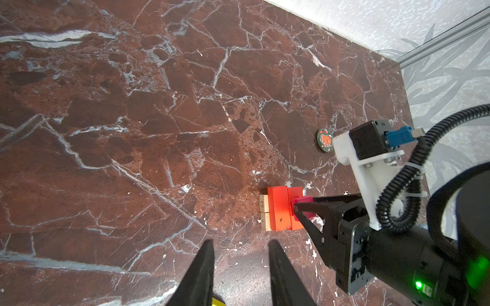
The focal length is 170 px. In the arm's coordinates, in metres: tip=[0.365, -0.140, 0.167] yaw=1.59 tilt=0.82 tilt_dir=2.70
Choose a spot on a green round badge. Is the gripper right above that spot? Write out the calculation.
Green round badge: pixel (324, 136)
Where the gripper would land: (192, 221)
Gap right in the image: about 0.259 m
Gap up in the image: about 0.146 m
Image right, in the arm's axes = (cos(yaw), sin(yaw)) = (cos(1.59), sin(1.59)) = (-0.019, 1.000)
Image up, in the arm's axes = (-sin(yaw), cos(yaw)) = (-1.000, -0.019)
Move = gap right * image right + gap up * image up = 0.259 * (-0.019, 1.000) + 0.146 * (-1.000, -0.019) = (-0.151, 0.256) m
Target = tip + move = (0.365, -0.140) + (-0.151, 0.256) = (0.214, 0.116) m
Length of the move = sqrt((-0.151)^2 + 0.256^2) = 0.297 m
Lined up (within 0.02 m)? 0.297 >= 0.02, so no
